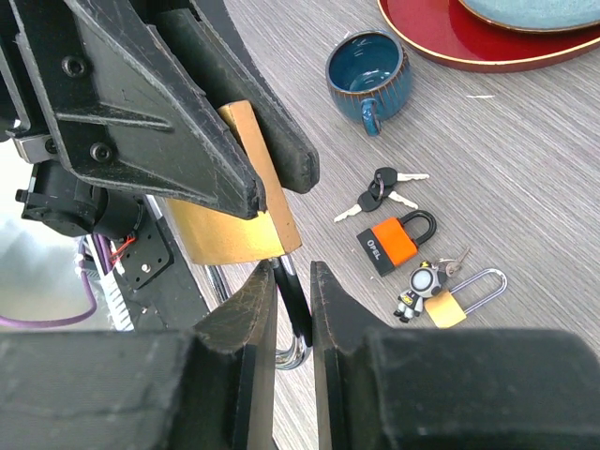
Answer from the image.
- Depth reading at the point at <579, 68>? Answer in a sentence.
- The camera sees the point at <579, 68> at a depth of 33.7 cm.
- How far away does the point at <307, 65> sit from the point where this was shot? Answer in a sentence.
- The range from the camera to the point at <307, 65> is 46.2 cm.
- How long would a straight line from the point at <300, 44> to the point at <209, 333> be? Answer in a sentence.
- The actual distance between the point at <300, 44> and the point at <209, 333> is close to 47.6 cm.
